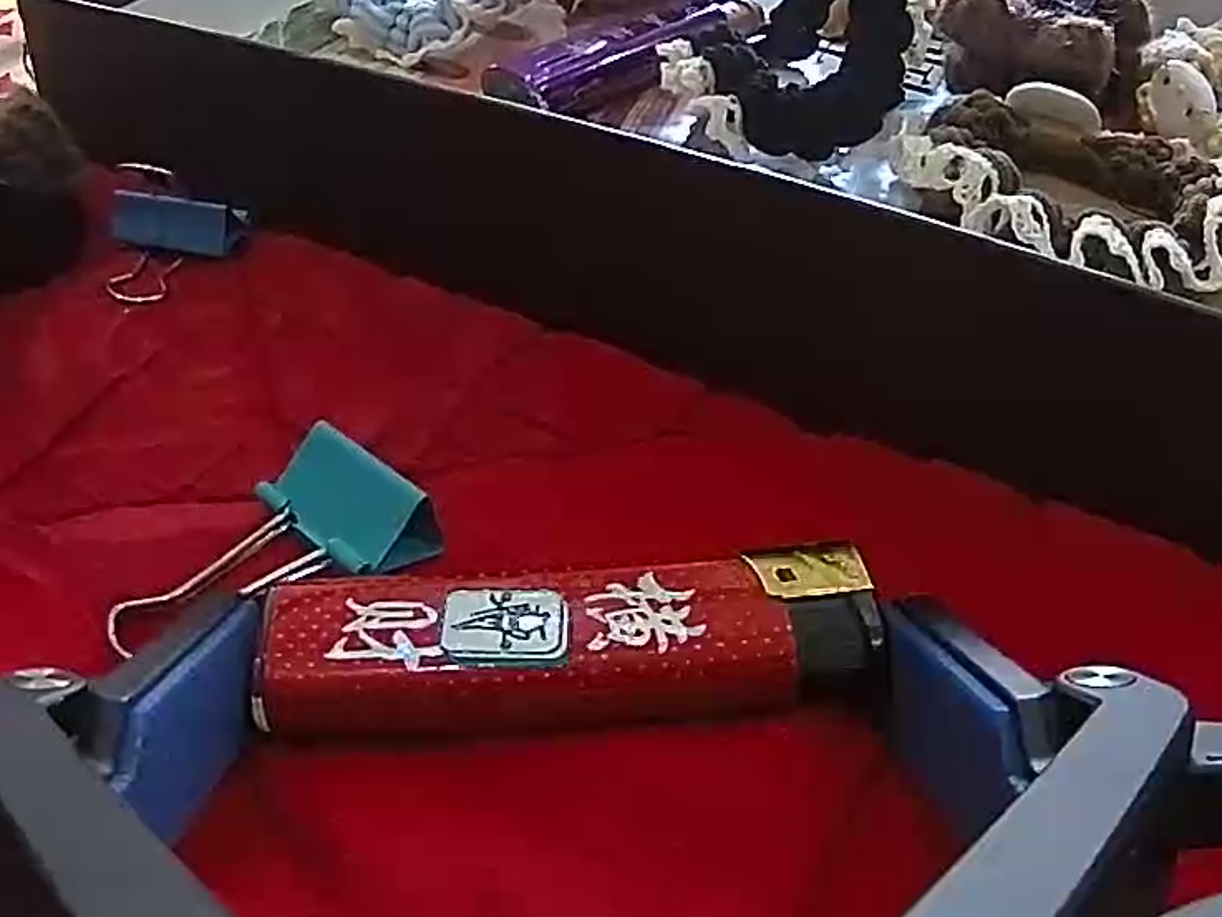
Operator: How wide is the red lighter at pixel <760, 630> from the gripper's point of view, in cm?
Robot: 1.9 cm
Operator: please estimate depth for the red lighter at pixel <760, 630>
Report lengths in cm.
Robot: 13.8 cm
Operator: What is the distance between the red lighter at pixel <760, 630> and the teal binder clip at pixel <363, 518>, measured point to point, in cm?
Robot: 6.4 cm
